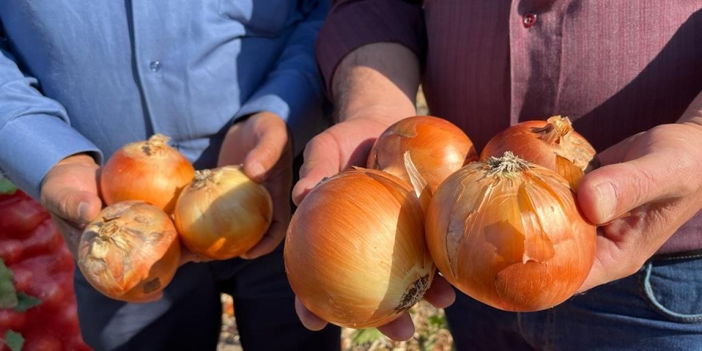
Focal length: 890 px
Estimate the camera's range to the onion seen at (509, 235).
1. 0.37 meters 2. 0.56 meters 3. 0.86 meters
2

Estimate the camera's range to the spot at (463, 182).
1. 0.41 meters 2. 0.59 meters 3. 0.29 meters
2

Estimate the camera's range to the spot at (550, 27).
1. 1.19 meters 2. 4.02 meters 3. 2.19 meters 4. 0.65 meters
4

Estimate the camera's range to the spot at (111, 241).
1. 0.71 meters 2. 0.35 meters
1

Estimate the camera's range to the spot at (341, 61).
1. 0.78 meters 2. 1.11 meters
1

If you measured straight from the spot at (341, 61) to the onion seen at (509, 235) with a ruler, what would you get?
1. 0.58 meters 2. 0.28 meters
2

